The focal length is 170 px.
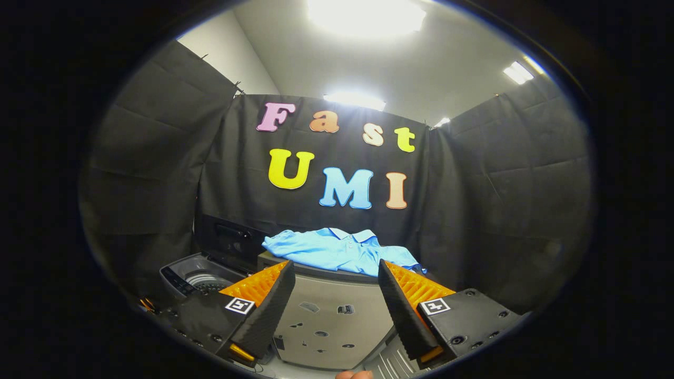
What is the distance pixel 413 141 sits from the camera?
126.4 centimetres

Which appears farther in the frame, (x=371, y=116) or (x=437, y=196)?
(x=371, y=116)

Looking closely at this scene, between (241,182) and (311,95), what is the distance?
223.7 centimetres

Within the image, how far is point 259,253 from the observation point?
53.1 centimetres

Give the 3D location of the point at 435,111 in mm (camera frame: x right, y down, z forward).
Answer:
(1605, -1590, 2247)

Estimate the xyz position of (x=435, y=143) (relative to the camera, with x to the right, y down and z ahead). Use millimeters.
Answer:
(772, -462, 1189)

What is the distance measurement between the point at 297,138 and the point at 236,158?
485 mm

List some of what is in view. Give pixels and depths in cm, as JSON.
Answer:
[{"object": "grey cabinet", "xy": [332, 316], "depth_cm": 29.7}]

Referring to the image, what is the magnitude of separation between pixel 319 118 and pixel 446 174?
107.1 cm

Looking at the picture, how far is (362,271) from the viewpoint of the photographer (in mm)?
318

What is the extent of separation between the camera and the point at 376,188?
1.187m

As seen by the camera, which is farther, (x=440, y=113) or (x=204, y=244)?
(x=440, y=113)

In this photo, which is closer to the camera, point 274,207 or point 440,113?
point 274,207

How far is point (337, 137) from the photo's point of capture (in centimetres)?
120.9

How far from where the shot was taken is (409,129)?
1.283m

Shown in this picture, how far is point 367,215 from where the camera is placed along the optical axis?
3.807 ft

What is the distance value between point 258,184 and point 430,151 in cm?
135.6

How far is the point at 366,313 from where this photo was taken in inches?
11.68
